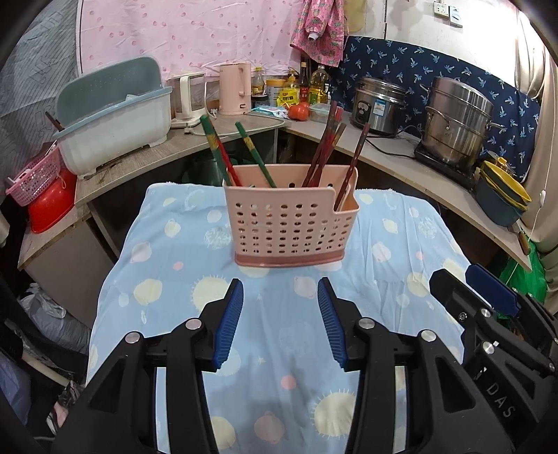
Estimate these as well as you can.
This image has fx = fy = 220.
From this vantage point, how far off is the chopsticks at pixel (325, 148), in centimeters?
27.6 cm.
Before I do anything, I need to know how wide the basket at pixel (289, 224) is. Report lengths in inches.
7.0 in.
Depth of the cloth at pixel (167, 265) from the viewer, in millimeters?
326 mm.
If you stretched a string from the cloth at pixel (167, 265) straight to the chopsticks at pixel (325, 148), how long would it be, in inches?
12.2 in.
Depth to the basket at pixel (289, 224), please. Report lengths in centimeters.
28.5 cm.
